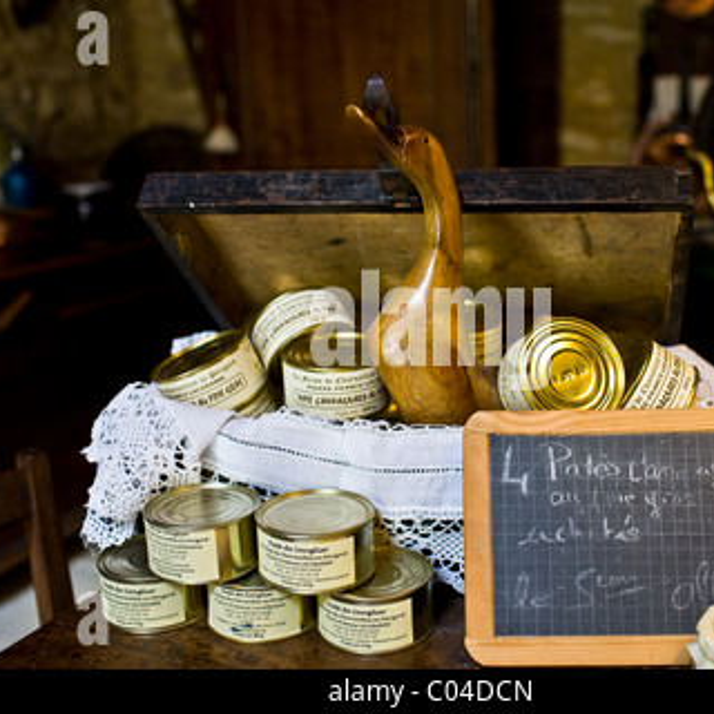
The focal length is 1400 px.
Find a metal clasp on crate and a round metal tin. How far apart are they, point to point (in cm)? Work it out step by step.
Metal clasp on crate: at (387, 121), depth ≈ 100.2 cm
Round metal tin: at (563, 369), depth ≈ 105.5 cm
Gap in the image plane ≈ 22.0 cm
Depth gap = 105.5 − 100.2 = 5.3 cm
Straight-line distance = √(gap in the image plane² + depth gap²) = √(22.0² + 5.3²) = 22.6 cm
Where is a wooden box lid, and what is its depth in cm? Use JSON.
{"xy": [380, 230], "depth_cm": 116.6}
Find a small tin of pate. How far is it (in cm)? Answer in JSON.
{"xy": [217, 375], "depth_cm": 109.6}
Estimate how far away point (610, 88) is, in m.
2.603
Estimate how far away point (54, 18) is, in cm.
261.5
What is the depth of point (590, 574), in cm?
95.3
